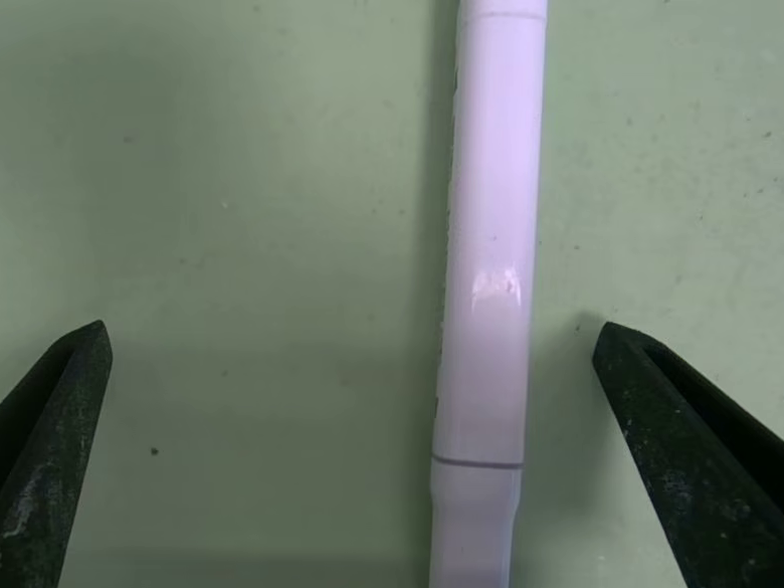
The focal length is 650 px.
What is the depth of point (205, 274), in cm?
13.6
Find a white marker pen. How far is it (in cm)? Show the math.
Location: (487, 331)
Edge pixels: (443, 327), (530, 332)
Size in pixels = √((530 − 443)² + (332 − 327)²) = 87 px
True size ≈ 1.6 cm
Depth = focal length × true size ÷ size in pixels = 650 × 1.6 ÷ 87 = 12.0 cm
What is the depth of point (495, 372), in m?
0.119
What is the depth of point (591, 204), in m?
0.133
